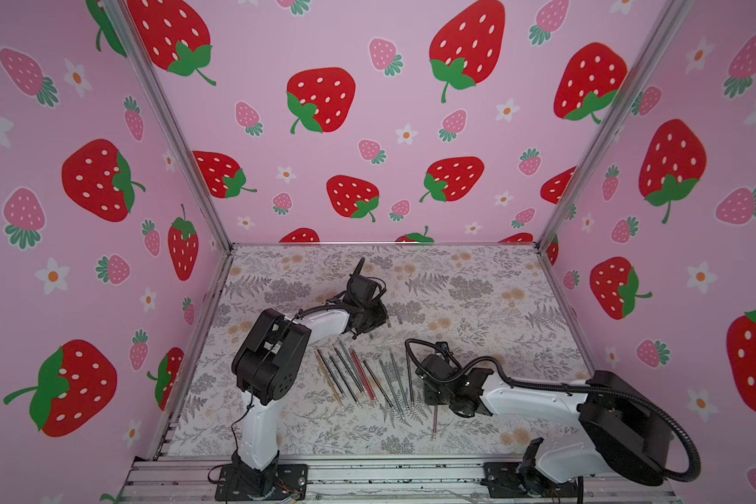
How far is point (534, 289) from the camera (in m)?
1.12
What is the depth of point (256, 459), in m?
0.62
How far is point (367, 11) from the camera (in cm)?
74.1
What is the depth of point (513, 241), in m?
1.27
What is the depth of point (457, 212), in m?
1.17
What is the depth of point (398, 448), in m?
0.81
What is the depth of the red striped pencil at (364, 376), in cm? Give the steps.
True size ~ 16.3 cm
Endpoints: (352, 349), (376, 402)
Size in pixels = sqrt((376 - 352)**2 + (402 - 349)**2) = 58 px
Focal length ~ 330 px
Distance = focal length * true size / size in pixels = 330 * 16.3 / 58 = 92.7 cm
